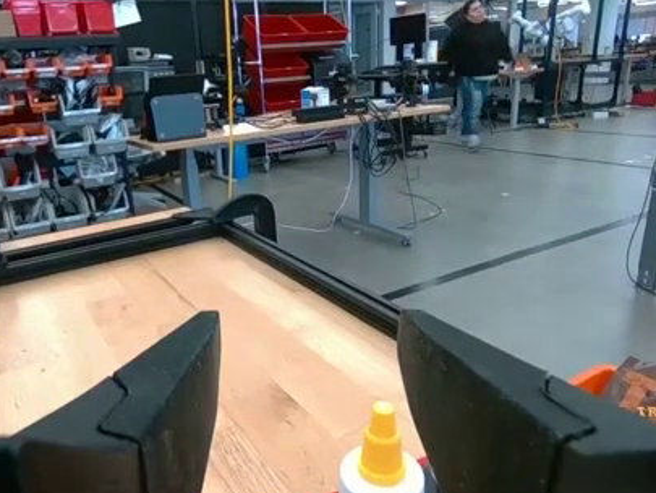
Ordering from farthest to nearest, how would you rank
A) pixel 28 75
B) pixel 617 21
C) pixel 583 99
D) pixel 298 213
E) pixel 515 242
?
pixel 583 99
pixel 617 21
pixel 298 213
pixel 515 242
pixel 28 75

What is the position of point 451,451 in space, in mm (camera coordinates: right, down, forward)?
(19, 33, 87)

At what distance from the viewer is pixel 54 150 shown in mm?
1929

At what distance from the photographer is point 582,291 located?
249.5cm

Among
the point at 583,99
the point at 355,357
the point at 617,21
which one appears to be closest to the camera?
the point at 355,357

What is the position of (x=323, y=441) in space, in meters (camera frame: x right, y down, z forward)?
(-0.004, 0.121, 0.327)

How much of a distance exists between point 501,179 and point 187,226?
415.7cm

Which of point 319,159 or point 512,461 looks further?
point 319,159

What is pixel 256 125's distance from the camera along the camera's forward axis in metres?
2.548

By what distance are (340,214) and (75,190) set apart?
5.976ft

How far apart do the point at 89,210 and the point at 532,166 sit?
399.6 centimetres

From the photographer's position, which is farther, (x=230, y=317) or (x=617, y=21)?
(x=617, y=21)

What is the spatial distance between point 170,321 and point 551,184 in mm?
4252

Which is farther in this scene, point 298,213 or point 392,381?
point 298,213

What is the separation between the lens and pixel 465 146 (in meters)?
5.704

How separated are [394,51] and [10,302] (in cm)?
534.5

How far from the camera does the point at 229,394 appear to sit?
372 millimetres

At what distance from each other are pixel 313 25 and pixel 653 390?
5.317 meters

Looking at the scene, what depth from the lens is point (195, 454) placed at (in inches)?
3.14

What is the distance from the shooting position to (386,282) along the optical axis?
103.08 inches

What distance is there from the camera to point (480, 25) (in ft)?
17.015

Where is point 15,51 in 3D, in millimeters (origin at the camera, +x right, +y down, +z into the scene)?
(-1181, -740, 1821)

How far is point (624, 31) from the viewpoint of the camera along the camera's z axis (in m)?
5.711
